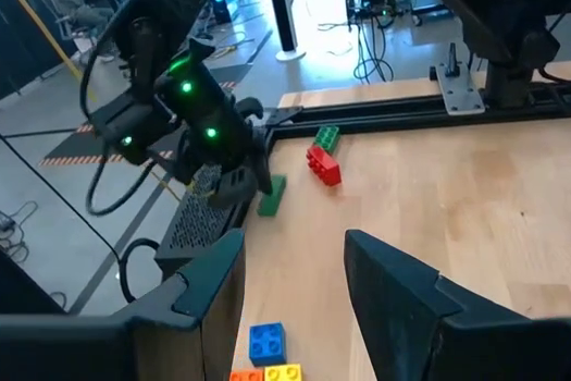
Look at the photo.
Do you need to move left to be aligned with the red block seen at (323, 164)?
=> No.
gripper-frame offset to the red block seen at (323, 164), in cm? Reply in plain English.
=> In the end effector's own frame, reaching the red block seen at (323, 164) takes a move of 7 cm right, 8 cm down and 38 cm forward.
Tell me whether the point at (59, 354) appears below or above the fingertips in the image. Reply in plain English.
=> The point at (59, 354) appears below the fingertips in the image.
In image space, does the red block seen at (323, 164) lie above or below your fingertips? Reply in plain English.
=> The red block seen at (323, 164) appears above the fingertips in the frame.
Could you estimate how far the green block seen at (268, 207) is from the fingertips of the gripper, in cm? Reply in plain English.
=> Distance from the fingertips to the green block seen at (268, 207): 39 cm.
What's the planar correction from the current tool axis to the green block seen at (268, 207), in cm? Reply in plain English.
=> It's 1 cm left and 14 cm down in the gripper's frame.
